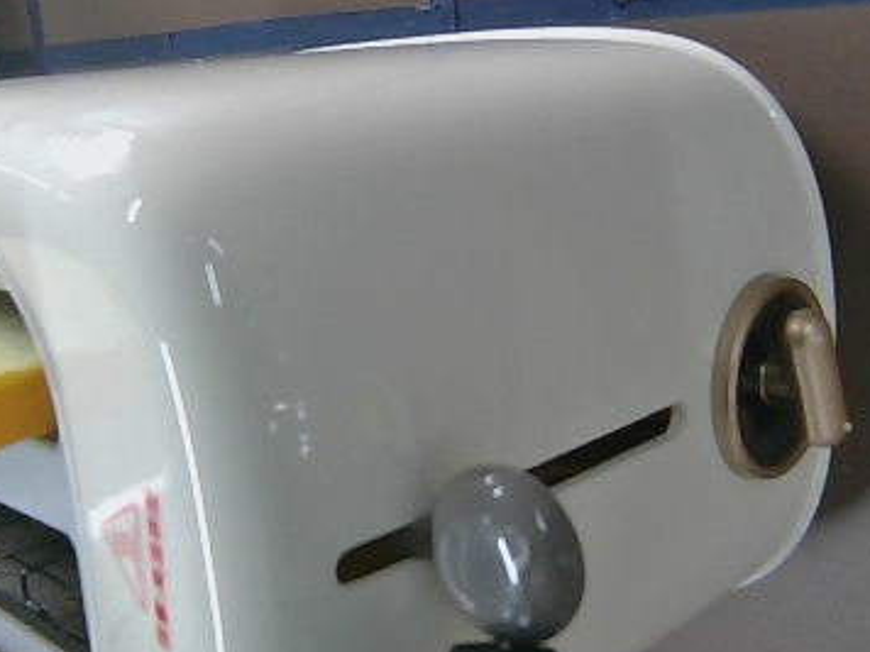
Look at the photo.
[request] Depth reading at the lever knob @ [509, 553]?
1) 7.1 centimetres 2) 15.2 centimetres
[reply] 2)
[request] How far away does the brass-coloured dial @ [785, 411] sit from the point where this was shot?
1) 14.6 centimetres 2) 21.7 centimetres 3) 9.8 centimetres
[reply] 2)
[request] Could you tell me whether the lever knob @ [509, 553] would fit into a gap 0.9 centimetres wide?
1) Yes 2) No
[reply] 2)
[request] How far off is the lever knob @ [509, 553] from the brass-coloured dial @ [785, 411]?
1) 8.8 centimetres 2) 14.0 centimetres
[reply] 1)
